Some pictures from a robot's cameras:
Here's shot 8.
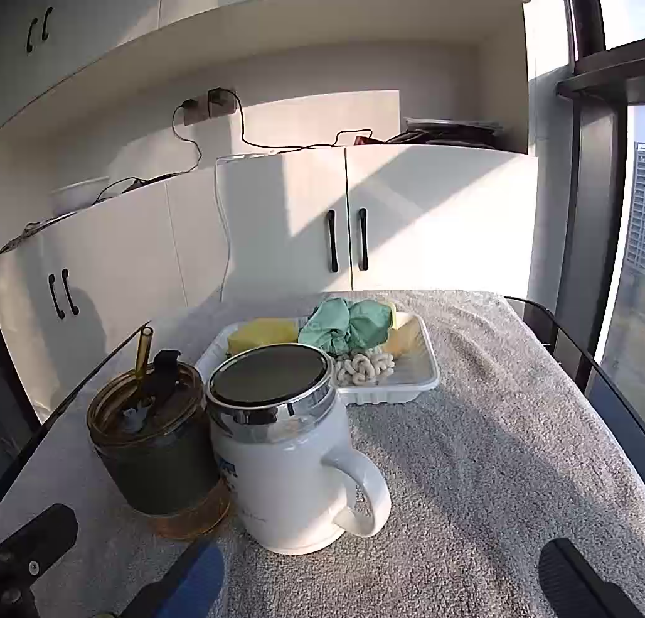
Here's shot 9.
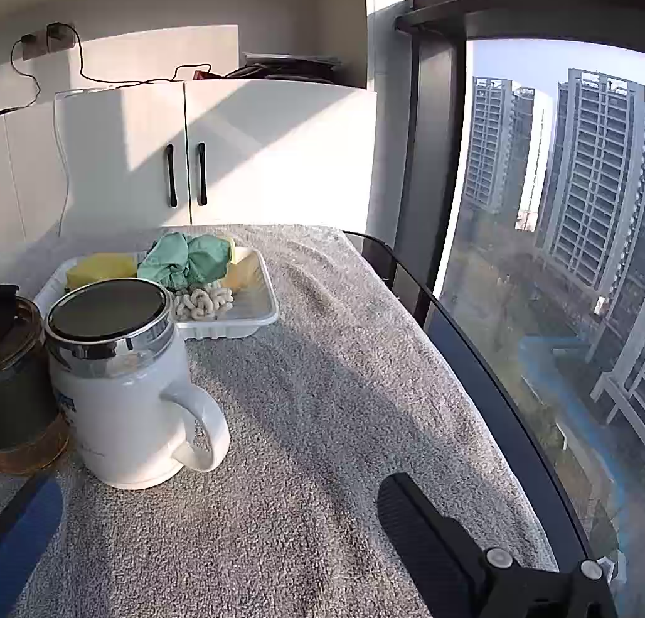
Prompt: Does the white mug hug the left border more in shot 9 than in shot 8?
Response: yes

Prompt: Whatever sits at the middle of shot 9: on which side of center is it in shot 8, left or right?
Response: right

